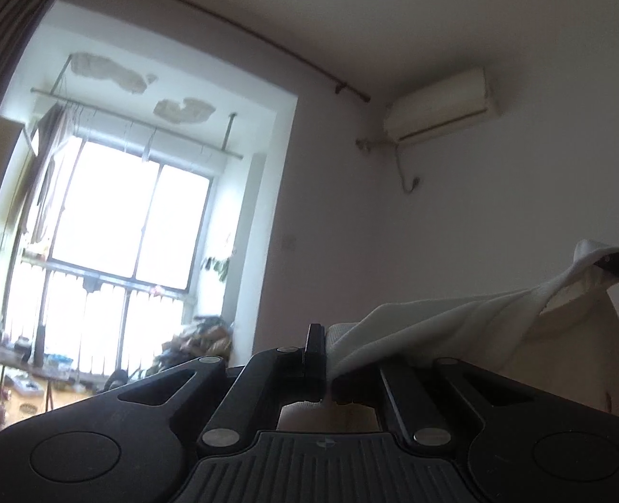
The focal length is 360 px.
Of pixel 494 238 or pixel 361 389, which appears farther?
pixel 494 238

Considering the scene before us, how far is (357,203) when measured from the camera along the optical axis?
7.290 ft

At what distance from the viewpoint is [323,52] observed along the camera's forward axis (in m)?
2.05

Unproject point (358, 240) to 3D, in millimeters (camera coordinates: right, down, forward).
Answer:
(296, -66, 2183)

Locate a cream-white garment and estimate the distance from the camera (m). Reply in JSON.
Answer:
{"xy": [445, 323], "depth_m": 0.099}

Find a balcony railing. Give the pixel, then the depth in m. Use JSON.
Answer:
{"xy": [123, 326], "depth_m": 2.859}

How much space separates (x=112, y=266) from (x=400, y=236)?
2.44 metres

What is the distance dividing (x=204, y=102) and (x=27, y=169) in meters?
1.54

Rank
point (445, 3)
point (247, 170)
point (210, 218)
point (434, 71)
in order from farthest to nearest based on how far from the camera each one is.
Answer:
point (210, 218), point (247, 170), point (434, 71), point (445, 3)

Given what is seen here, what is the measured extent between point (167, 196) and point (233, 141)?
33.55 inches

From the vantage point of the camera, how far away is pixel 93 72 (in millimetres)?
2296

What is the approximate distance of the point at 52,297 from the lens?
8.226 ft

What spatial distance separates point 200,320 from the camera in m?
2.15

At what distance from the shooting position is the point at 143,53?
1776mm

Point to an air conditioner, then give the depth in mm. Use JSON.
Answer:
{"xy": [440, 110], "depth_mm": 1907}

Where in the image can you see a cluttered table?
(20, 366)

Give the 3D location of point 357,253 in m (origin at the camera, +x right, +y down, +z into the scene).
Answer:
(0.291, 0.013, 2.166)

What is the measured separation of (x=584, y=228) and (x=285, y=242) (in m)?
1.51

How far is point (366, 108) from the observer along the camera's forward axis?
7.767ft

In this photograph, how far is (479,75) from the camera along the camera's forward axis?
167.5 cm
